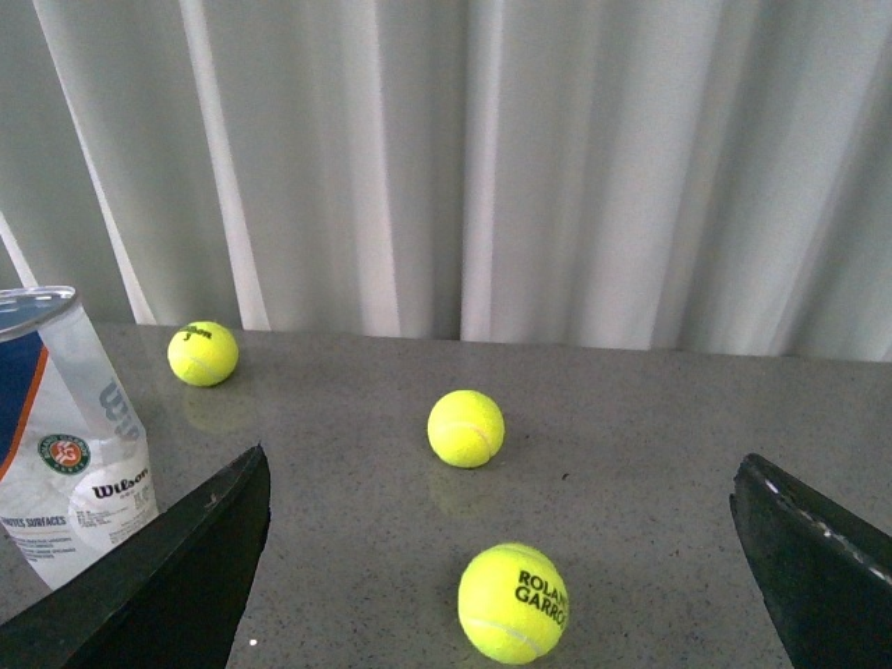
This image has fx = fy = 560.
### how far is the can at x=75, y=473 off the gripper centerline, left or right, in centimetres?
left 21.0 cm

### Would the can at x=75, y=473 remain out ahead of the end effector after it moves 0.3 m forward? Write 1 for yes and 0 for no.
0

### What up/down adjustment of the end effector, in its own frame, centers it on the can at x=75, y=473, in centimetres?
down 14.2 cm

